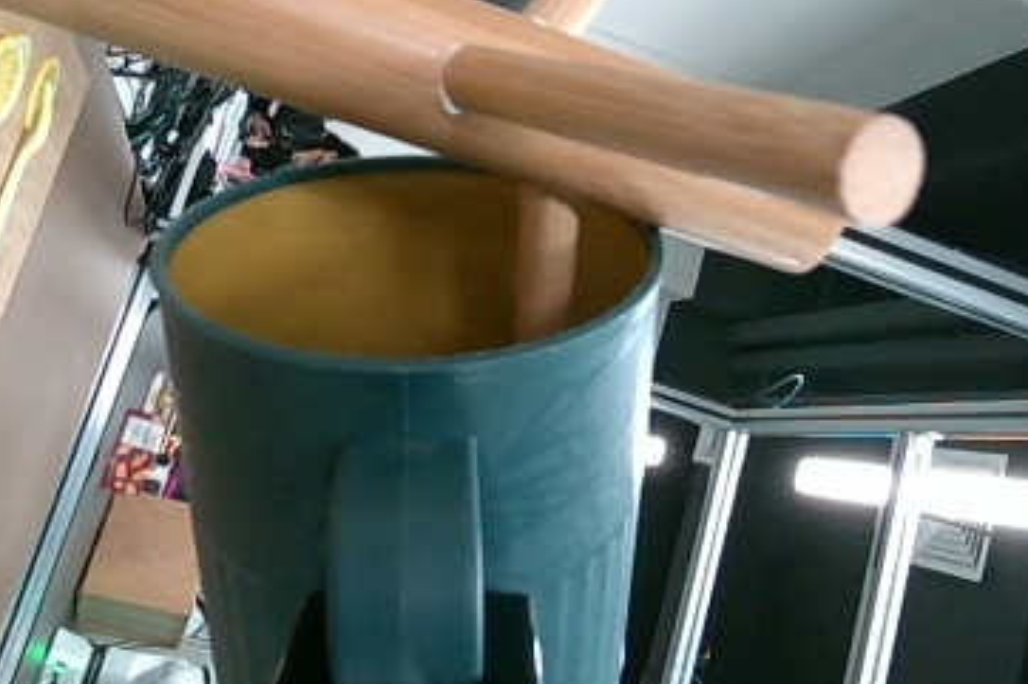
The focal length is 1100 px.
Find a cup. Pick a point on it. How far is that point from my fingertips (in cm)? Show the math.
Where the fingertips would meet: at (416, 655), depth ≈ 16.4 cm
Cup: at (398, 461), depth ≈ 14.0 cm
Forward = object depth - fingertip depth = 14.0 - 16.4 = -2.4 cm
Right of the fingertips ≈ -0.1 cm
Down from the fingertips ≈ -3.4 cm
Total distance = √(forward² + right² + down²) = √((-2.4)² + (-0.1)² + (-3.4)²) = 4.2 cm
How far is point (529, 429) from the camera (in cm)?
15.1
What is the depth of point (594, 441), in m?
0.161
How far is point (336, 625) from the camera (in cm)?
13.1
